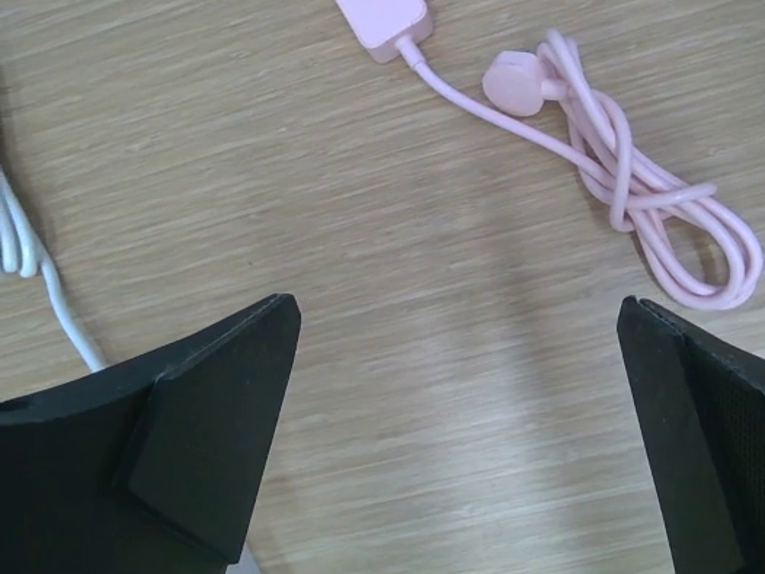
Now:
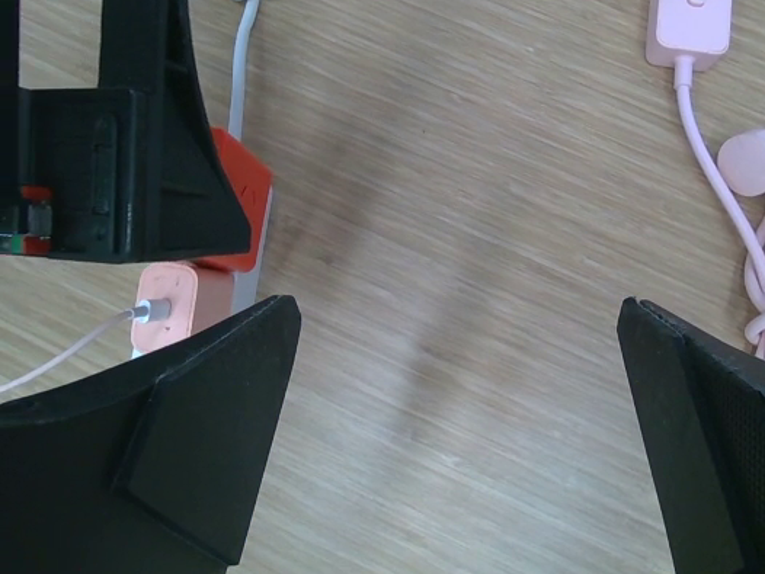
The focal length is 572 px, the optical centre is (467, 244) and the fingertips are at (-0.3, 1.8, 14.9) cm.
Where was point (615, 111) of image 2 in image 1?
[385, 124]
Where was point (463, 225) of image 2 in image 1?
[335, 315]
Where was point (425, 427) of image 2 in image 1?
[425, 500]
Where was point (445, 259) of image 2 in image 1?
[341, 353]
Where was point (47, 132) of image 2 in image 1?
out of view
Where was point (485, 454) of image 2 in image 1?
[487, 485]
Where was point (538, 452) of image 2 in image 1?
[528, 451]
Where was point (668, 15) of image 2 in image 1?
[359, 18]
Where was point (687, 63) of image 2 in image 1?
[406, 43]
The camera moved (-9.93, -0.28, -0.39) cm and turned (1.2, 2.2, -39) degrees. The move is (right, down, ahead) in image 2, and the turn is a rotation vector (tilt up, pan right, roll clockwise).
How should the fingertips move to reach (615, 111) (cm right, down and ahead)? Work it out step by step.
Same point in image 1: (385, 124)
Lens distortion: small
Without the rotation = (385, 124) rotated by (-1.2, -2.2, 39) degrees = (455, 103)
Disparity in x = 455 − 615 = -160 px
Pixels from centre = 455 − 467 = -12 px
Depth = (focal length × move right − pixels from centre × move ahead) / disparity = (572 × (-9.93) − (-12) × (-0.39)) / (-160) = (-5679.96 − 4.68) / (-160) = -5684.64 / (-160) = 35.5 cm
Right of the camera ≈ 9.3 cm
Down from the camera ≈ -8.4 cm
From the fingertips = (right, down, depth) − fingertips = (9.3, -8.4, 35.5) − (-0.3, 1.8, 14.9) = (9.6, -10.2, 20.6) cm
Is that point where the fingertips would close? no
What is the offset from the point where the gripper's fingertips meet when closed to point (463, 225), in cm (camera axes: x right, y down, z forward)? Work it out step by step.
Same point in image 1: (335, 315)
Lens distortion: small
Without the rotation = (335, 315) rotated by (-1.2, -2.2, 39) degrees = (294, 220)
Disparity in x = 294 − 463 = -169 px
Pixels from centre = 294 − 467 = -173 px
Depth = (focal length × move right − pixels from centre × move ahead) / disparity = (572 × (-9.93) − (-173) × (-0.39)) / (-169) = (-5679.96 − 67.47) / (-169) = -5747.43 / (-169) = 34.0 cm
Right of the camera = (x − centre x) × depth / focal length = (463 − 467) × 34.0 / 572 = -0.2 cm
Down from the camera = (y − centre y) × depth / focal length = (225 − 244) × 34.0 / 572 = -1.1 cm
From the fingertips = (right, down, depth) − fingertips = (-0.2, -1.1, 34.0) − (-0.3, 1.8, 14.9) = (0.1, -2.9, 19.1) cm
Is that point where the fingertips would close? no
